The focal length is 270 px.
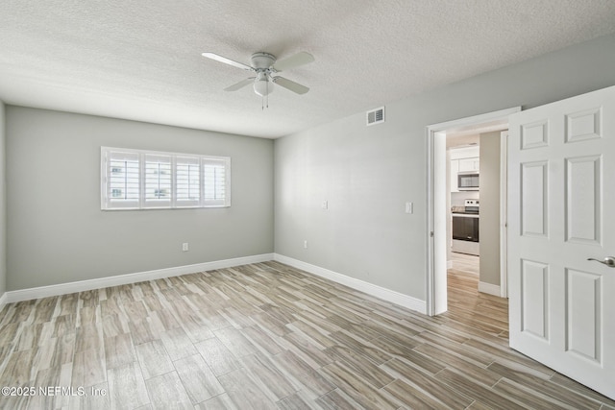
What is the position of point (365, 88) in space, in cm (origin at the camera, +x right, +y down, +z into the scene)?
(67, -133, 314)

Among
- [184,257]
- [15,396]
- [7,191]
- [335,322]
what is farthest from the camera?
[184,257]

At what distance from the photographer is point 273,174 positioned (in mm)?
6062

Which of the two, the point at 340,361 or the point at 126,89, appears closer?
the point at 340,361

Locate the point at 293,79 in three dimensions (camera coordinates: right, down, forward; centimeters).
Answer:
(-15, -132, 287)

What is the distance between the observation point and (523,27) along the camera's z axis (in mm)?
1988

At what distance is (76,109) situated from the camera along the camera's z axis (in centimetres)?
388

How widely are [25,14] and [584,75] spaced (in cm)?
412

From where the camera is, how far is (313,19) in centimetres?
190

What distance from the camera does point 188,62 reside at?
2518 millimetres

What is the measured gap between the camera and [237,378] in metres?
2.12

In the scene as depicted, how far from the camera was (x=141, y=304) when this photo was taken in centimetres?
357

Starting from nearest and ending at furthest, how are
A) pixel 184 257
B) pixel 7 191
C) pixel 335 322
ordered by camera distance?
1. pixel 335 322
2. pixel 7 191
3. pixel 184 257

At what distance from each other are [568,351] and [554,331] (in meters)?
0.14

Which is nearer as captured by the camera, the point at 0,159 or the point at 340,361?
the point at 340,361

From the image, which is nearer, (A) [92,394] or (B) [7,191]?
(A) [92,394]

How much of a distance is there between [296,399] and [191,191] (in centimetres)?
409

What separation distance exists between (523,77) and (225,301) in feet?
13.5

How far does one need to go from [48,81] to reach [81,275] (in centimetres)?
270

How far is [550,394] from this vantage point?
6.33 ft

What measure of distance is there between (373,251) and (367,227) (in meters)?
0.35

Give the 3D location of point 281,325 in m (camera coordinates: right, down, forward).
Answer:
(-0.29, 1.32, 3.00)

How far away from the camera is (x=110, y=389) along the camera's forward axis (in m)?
2.00
